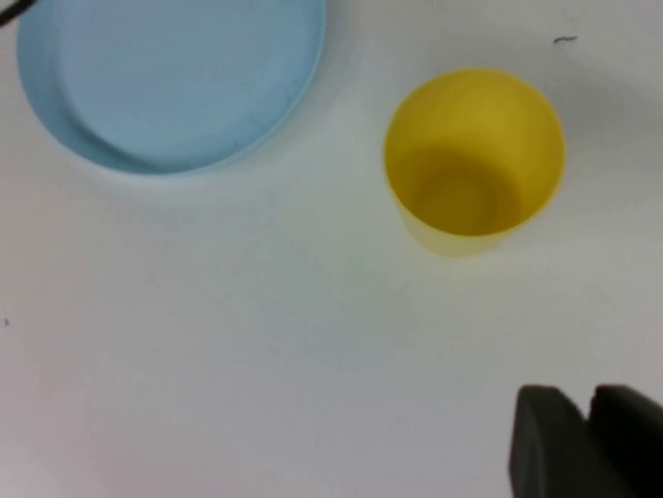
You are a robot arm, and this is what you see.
(1) Looking at this photo, would you say the spot at (x=35, y=23) is nearer to the camera than the cup @ (x=476, y=156)?
Solution: No.
(2) How far from the camera would you say the spot at (x=654, y=175) is?
Solution: 14.1 in.
(3) What is the direct line distance between the plate @ (x=171, y=84) and the cup @ (x=476, y=156)?
Solution: 7.7 in.
(4) Depth of the plate @ (x=171, y=84) from the viewer?
Solution: 15.8 in.
